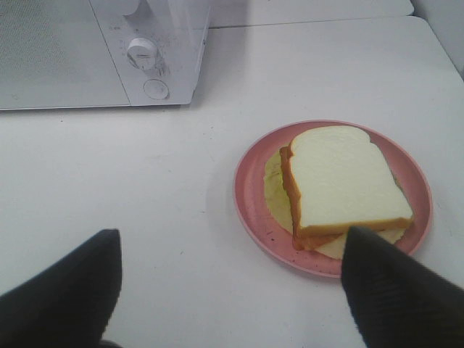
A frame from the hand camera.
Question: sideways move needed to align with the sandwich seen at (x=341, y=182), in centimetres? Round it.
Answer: 12 centimetres to the right, approximately.

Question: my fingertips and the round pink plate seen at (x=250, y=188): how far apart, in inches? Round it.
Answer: Around 12 inches to the round pink plate seen at (x=250, y=188).

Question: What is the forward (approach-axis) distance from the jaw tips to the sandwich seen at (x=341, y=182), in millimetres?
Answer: The sandwich seen at (x=341, y=182): 235 millimetres.

